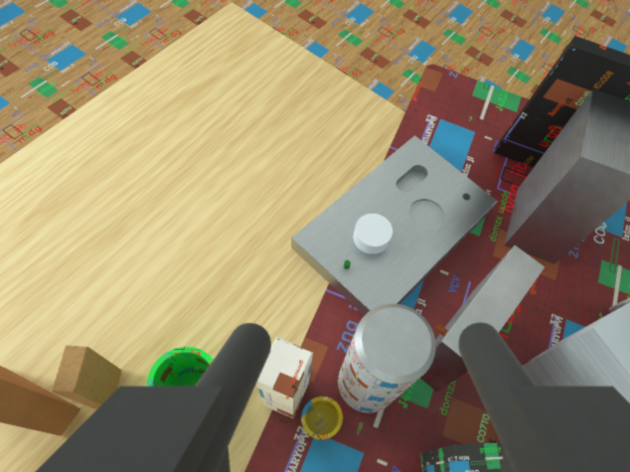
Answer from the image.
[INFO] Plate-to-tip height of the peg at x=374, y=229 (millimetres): 16
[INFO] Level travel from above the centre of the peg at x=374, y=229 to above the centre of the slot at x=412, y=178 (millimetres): 85
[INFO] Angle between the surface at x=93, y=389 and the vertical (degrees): 0
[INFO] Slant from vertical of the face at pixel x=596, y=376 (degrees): 0
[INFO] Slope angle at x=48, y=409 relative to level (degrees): 90
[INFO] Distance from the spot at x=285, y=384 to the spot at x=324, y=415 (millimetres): 108
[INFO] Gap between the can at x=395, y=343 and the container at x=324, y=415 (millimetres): 8
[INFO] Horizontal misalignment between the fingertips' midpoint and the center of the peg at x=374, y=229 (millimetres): 180
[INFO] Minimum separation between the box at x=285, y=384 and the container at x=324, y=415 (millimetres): 6
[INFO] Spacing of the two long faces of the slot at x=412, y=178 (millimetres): 19
